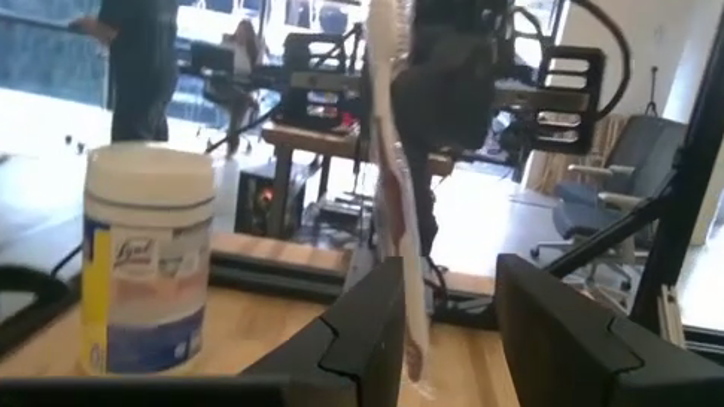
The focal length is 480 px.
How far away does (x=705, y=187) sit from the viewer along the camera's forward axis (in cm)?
57.3

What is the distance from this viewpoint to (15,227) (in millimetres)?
2626

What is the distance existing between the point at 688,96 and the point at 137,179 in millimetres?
4780

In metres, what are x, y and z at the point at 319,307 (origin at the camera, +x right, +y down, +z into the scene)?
(-0.055, 0.138, 0.658)

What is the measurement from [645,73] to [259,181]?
3571 mm

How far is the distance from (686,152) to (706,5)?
443.1cm

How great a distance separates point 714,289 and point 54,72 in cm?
576.7

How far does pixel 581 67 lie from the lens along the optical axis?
0.244m

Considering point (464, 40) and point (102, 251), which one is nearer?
point (464, 40)

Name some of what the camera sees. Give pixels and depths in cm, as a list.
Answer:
- big white tub [148,254]: 43.0 cm

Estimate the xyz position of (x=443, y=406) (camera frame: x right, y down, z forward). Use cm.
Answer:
(8.4, 20.8, 49.8)

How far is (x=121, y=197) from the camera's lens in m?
0.414

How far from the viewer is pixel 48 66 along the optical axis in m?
4.623

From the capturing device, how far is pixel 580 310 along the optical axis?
0.242 feet

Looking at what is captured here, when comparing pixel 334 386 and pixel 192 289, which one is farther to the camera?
pixel 192 289

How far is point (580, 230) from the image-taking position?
7.646 feet

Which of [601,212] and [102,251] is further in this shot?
[601,212]

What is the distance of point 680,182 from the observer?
578 mm
